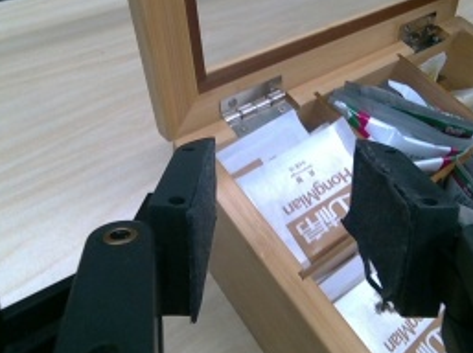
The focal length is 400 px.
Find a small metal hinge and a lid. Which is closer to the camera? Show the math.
Small metal hinge: pixel (256, 105), depth ≈ 20.0 cm
Lid: pixel (286, 6), depth ≈ 39.1 cm
Compare the depths: 20.0 < 39.1
Closer: small metal hinge
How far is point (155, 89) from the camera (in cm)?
16.8
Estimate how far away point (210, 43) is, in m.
0.342
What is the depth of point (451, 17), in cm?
27.6
